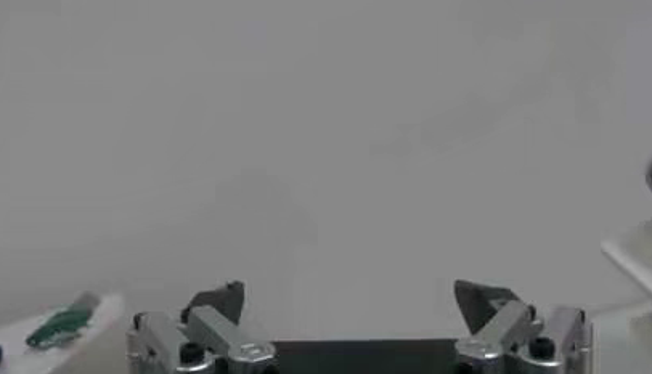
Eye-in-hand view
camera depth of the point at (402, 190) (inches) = 23.6
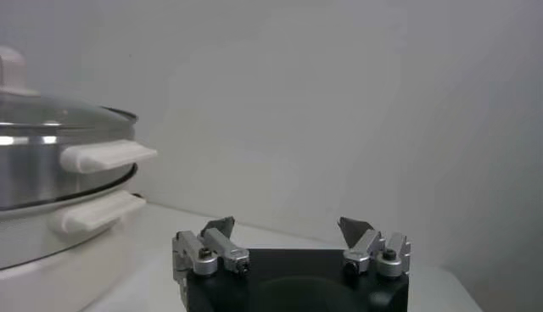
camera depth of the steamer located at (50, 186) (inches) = 9.8
